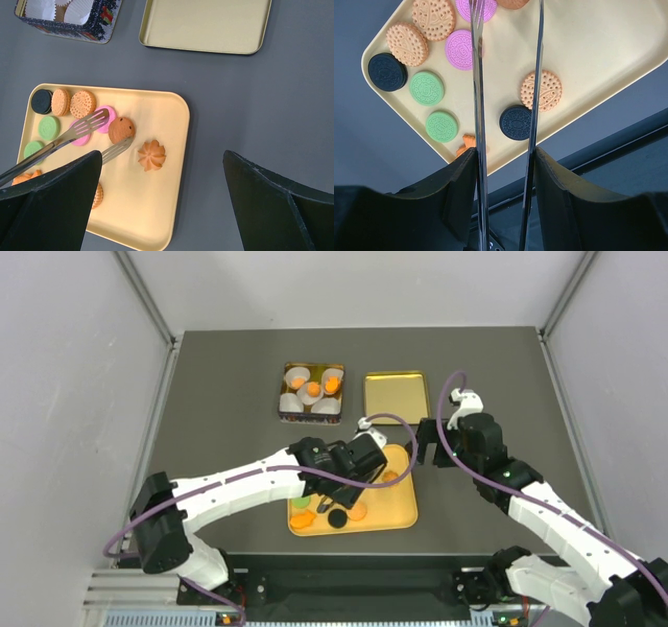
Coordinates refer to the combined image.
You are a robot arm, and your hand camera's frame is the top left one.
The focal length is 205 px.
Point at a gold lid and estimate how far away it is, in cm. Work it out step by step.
Pixel: (208, 23)
Endpoints: (140, 27), (265, 27)
Size in the image = 265 - 140 = 125 px
Physical size ~ 18.0 cm
Depth = focal length * physical size / size in the image = 205 * 18.0 / 125 = 29.5 cm
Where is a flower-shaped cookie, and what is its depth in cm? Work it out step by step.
Pixel: (152, 155)
Endpoints: (150, 141), (152, 170)
Size in the image = sqrt((152 - 150)**2 + (170 - 141)**2) = 29 px
Physical size ~ 4.0 cm
Depth = focal length * physical size / size in the image = 205 * 4.0 / 29 = 28.3 cm
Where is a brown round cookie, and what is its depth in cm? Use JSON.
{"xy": [121, 130], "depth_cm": 30.4}
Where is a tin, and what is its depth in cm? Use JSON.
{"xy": [102, 29], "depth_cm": 32.4}
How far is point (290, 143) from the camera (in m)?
0.242
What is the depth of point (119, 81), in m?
0.330
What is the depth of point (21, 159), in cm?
37.2
